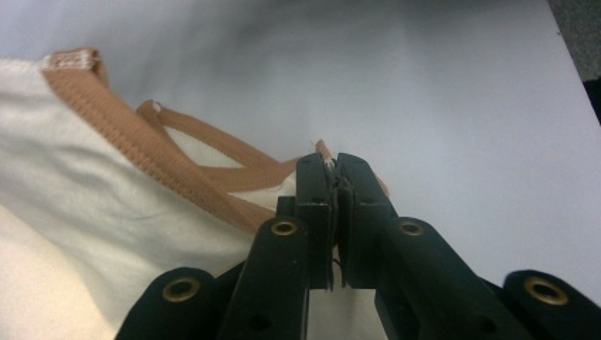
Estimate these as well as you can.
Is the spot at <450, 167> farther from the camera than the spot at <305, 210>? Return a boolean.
true
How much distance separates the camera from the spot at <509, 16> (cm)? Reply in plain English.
18.6 cm from the camera.
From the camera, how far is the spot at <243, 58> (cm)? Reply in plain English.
Looks like 20.3 cm.
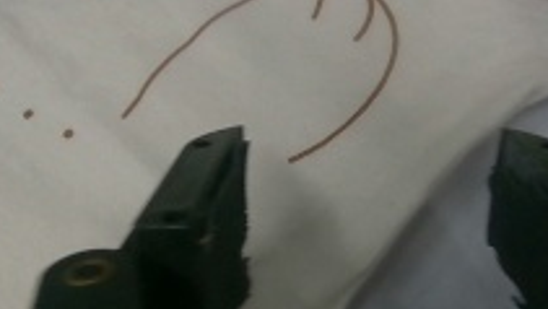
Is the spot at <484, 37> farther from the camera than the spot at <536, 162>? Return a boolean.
true
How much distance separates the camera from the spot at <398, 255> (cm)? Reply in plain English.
11.2 cm from the camera.
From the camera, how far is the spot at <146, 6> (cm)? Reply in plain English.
Looks like 15.3 cm.
